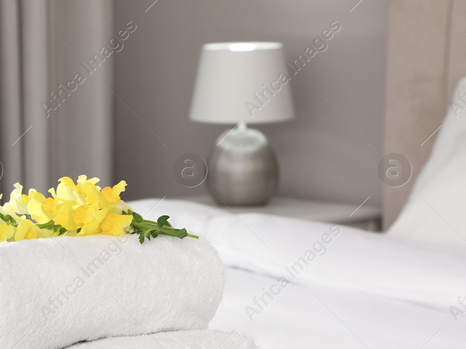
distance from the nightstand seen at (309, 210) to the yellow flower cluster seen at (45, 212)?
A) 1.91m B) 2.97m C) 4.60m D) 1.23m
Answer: A) 1.91m
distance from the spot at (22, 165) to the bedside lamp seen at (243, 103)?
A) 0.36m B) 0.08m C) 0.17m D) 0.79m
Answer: D) 0.79m
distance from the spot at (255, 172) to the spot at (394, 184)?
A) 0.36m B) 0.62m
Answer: A) 0.36m
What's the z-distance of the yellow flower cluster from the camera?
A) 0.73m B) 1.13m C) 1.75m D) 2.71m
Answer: B) 1.13m
